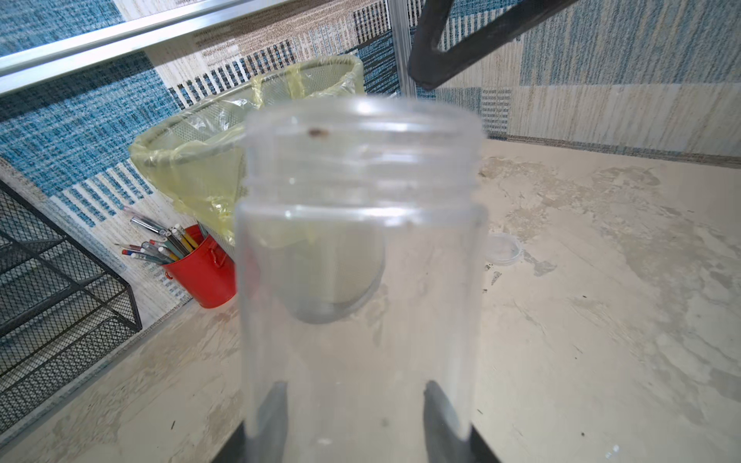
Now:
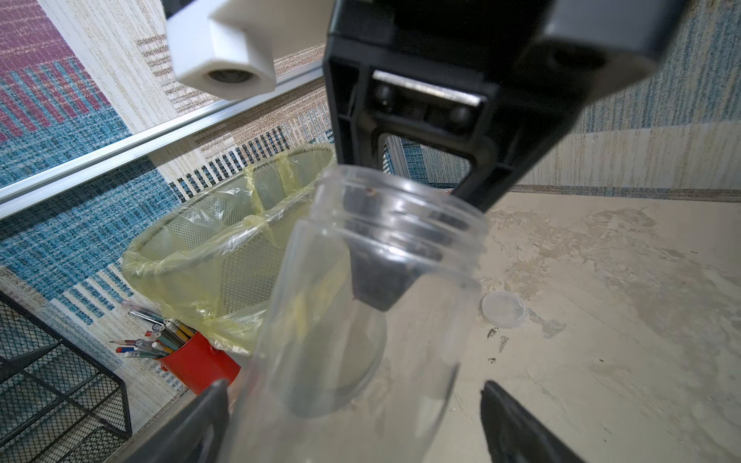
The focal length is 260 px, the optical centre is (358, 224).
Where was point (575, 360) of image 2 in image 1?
[560, 295]
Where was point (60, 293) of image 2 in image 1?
[59, 191]
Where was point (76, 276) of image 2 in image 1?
[74, 176]
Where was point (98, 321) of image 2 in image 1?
[100, 224]
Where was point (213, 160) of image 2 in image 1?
[216, 69]
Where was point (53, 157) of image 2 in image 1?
[39, 36]
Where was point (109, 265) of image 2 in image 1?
[108, 169]
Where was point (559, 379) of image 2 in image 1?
[543, 309]
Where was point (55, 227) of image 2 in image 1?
[48, 119]
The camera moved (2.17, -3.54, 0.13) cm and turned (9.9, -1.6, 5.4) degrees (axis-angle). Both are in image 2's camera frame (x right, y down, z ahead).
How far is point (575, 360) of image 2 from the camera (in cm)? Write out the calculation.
In image 1: (560, 295)
Lens distortion: small, but non-square pixels can throw off triangulation
Estimated depth: about 30.3 cm
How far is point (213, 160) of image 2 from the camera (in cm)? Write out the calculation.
In image 1: (216, 69)
Lens distortion: small, but non-square pixels can throw off triangulation
Estimated depth: about 50.3 cm
